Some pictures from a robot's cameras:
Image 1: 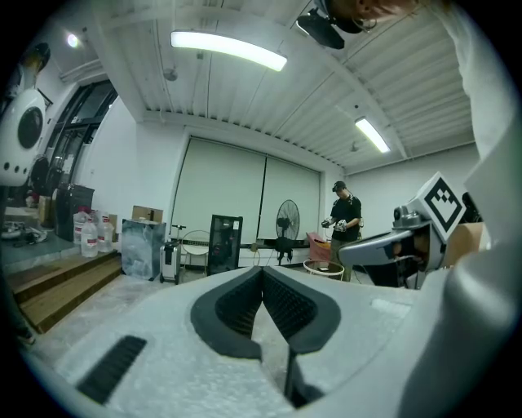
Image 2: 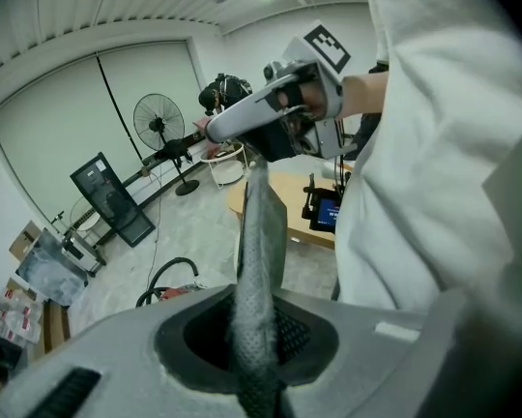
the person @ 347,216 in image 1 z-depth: 181 cm
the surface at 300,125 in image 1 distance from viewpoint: 219 cm
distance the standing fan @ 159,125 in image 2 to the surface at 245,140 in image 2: 215 cm
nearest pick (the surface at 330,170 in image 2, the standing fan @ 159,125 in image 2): the surface at 330,170 in image 2
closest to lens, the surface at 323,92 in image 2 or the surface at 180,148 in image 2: the surface at 323,92 in image 2
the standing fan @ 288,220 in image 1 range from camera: 215 cm
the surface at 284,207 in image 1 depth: 216 cm
